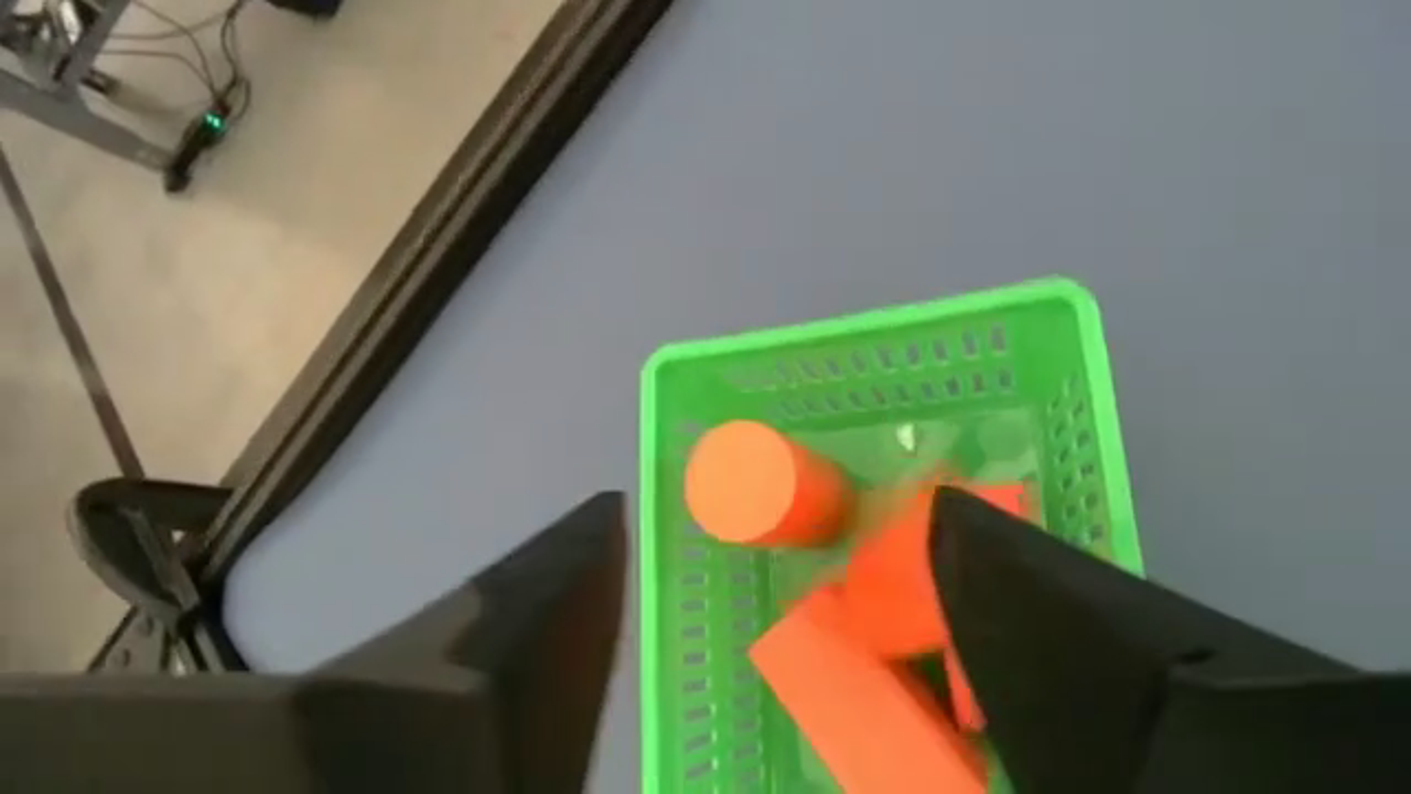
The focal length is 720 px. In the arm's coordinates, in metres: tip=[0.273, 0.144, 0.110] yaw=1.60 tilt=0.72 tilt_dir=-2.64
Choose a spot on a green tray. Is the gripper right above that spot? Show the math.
Green tray: pixel (885, 351)
Going straight down, the gripper lands at: (882, 564)
Offset right in the picture: about 0.007 m
Offset up in the picture: about 0.055 m
Picture right, in the arm's axes = (cos(yaw), sin(yaw)) = (cos(1.60), sin(1.60)) = (-0.029, 1.000)
Picture up, in the arm's axes = (-sin(yaw), cos(yaw)) = (-1.000, -0.029)
Move = offset right * picture right + offset up * picture up = 0.007 * (-0.029, 1.000) + 0.055 * (-1.000, -0.029) = (-0.055, 0.005) m
New position = tip + move = (0.273, 0.144) + (-0.055, 0.005) = (0.218, 0.149) m
Distance to move = sqrt((-0.055)^2 + 0.005^2) = 0.055 m
Lined up (within 0.02 m)? 0.055 >= 0.02, so no
